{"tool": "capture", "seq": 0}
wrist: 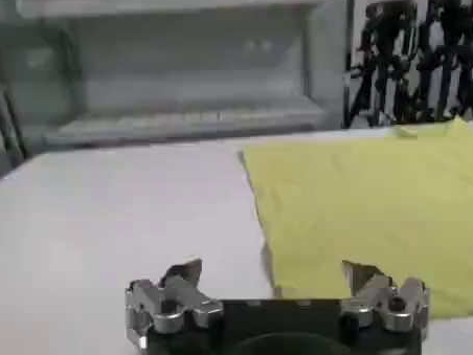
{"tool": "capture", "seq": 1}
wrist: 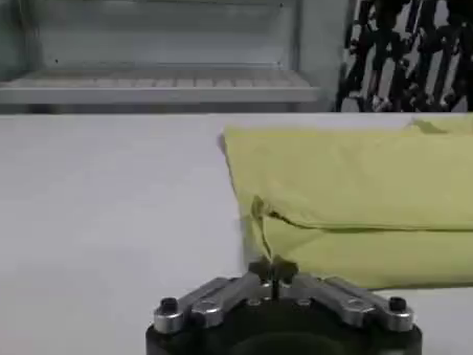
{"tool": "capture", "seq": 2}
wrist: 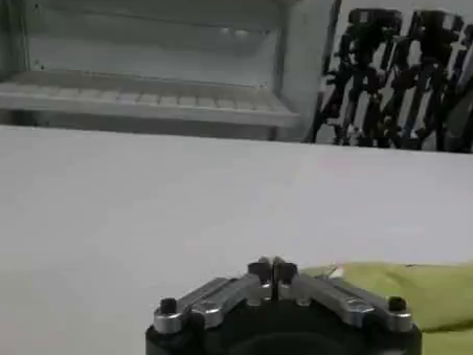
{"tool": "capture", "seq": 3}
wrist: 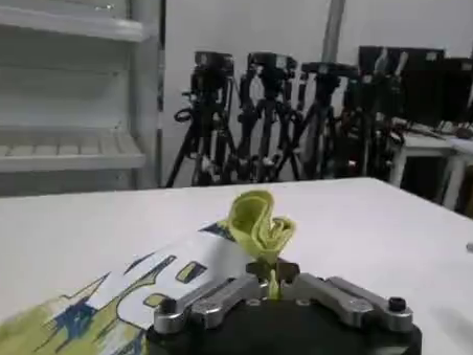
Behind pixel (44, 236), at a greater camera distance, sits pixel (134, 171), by 94.5 centimeters.
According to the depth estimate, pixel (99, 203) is 55.9 centimeters from the camera.
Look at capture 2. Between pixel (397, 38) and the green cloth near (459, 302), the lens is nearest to the green cloth near (459, 302).
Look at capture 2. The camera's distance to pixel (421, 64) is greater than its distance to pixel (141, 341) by 101.1 centimeters.
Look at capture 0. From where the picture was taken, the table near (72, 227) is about 39.6 centimeters away.
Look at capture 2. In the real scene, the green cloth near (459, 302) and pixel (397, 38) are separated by 95.3 centimeters, point to point.
